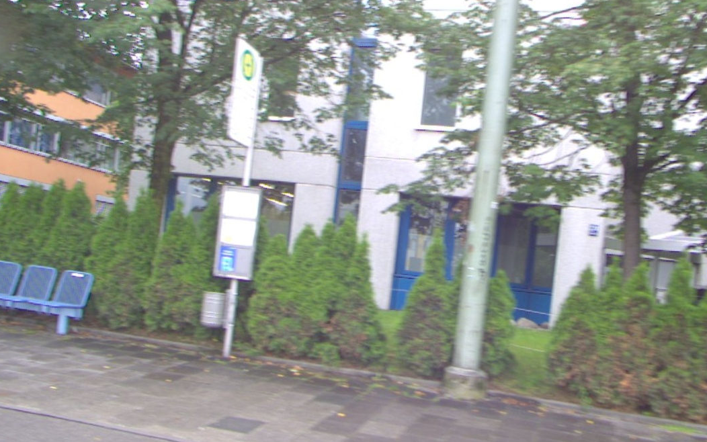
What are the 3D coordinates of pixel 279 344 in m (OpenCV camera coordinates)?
(-0.87, 1.41, 7.82)

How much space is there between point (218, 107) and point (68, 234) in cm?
247

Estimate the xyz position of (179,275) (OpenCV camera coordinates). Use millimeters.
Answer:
(-2100, 649, 8275)

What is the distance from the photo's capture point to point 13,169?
100 ft

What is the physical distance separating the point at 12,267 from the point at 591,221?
37.8 feet

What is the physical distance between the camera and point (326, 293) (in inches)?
299

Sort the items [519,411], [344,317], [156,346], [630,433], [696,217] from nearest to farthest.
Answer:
[630,433] < [519,411] < [344,317] < [156,346] < [696,217]

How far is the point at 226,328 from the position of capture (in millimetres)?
8230

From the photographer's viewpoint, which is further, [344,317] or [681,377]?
[344,317]

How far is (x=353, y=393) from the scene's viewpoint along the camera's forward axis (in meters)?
6.94

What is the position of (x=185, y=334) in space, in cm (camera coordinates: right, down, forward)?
(-210, 139, 849)

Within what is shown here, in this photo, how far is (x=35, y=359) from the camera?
23.7 ft

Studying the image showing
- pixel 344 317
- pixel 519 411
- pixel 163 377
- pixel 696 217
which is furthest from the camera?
pixel 696 217

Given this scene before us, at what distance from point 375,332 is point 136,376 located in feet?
8.31

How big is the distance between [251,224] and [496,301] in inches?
119

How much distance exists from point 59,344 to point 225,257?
6.97ft

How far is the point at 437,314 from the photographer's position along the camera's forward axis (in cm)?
719

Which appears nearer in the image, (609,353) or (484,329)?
(609,353)

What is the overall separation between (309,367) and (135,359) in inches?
76.0

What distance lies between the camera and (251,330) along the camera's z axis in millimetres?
7912

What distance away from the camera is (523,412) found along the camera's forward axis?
6.38 metres

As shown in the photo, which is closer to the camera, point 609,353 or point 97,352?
point 609,353

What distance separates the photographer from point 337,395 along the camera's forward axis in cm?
664
